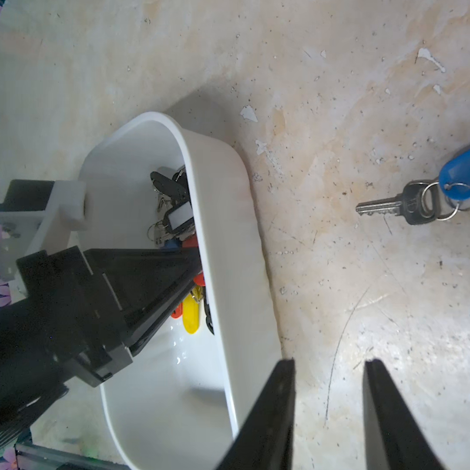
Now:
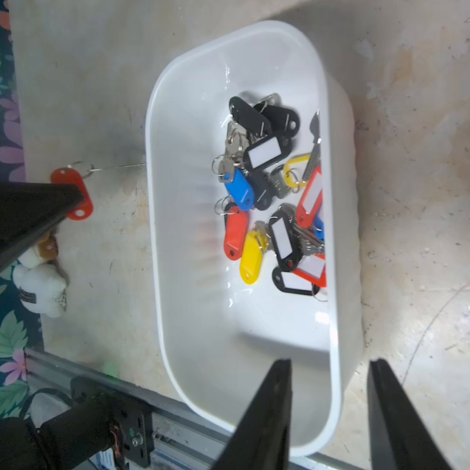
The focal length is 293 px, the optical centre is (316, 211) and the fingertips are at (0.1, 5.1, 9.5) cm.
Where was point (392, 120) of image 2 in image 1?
[278, 169]
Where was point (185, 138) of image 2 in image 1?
[121, 211]
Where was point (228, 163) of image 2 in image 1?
[160, 229]
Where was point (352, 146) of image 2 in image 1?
[247, 196]
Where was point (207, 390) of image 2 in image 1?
[163, 455]
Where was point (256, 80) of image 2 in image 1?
[168, 156]
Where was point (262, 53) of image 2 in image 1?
[158, 135]
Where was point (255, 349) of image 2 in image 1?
[203, 401]
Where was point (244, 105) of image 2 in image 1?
[162, 177]
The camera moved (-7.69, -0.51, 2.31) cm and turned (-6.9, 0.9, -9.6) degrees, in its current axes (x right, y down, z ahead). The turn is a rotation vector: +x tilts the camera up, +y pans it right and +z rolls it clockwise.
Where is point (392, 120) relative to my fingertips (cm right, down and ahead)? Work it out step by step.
Same point in image 1: (278, 169)
Lens distortion: small
Corrected for the turn = (278, 169) rotated by (6.9, -0.9, 9.6) degrees = (283, 126)
Shift in x = 283 - 392 = -109 px
Pixels from centre = 283 - 316 = -33 px
Depth = (focal length × move right - pixels from centre × move ahead) / shift = (293 × (-7.69) - (-33) × 2.31) / (-109) = (-2253.17 - (-76.23)) / (-109) = -2176.94 / (-109) = 20.0 cm
Right of the camera ≈ 5.1 cm
Down from the camera ≈ -5.7 cm
Offset = (right, down, depth) - fingertips = (5.1, -5.7, 20.0) - (0.1, 5.1, 9.5) = (5.0, -10.8, 10.5) cm
Between the fingers? no
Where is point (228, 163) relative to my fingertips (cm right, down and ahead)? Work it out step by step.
Same point in image 1: (160, 229)
Lens distortion: small
Corrected for the turn = (160, 229) rotated by (6.9, -0.9, 9.6) degrees = (155, 167)
Shift in x = 155 - 228 = -73 px
Pixels from centre = 155 - 316 = -161 px
Depth = (focal length × move right - pixels from centre × move ahead) / shift = (293 × (-7.69) - (-161) × 2.31) / (-73) = (-2253.17 - (-371.91)) / (-73) = -1881.26 / (-73) = 25.8 cm
Right of the camera ≈ -7.8 cm
Down from the camera ≈ -3.9 cm
Offset = (right, down, depth) - fingertips = (-7.8, -3.9, 25.8) - (0.1, 5.1, 9.5) = (-7.9, -9.0, 16.3) cm
Between the fingers? no
